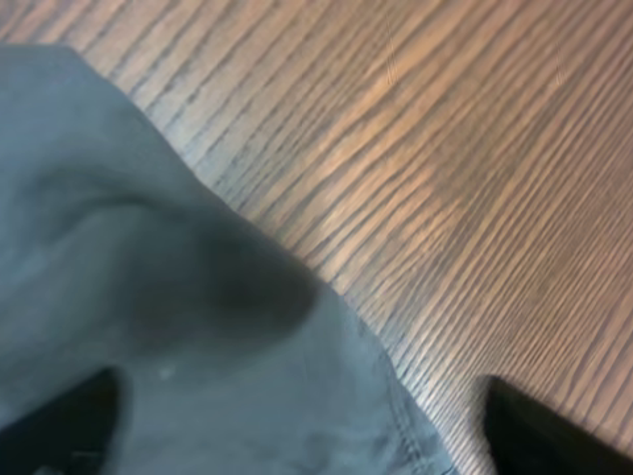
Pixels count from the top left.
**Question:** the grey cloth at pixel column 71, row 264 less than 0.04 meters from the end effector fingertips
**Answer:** Nope

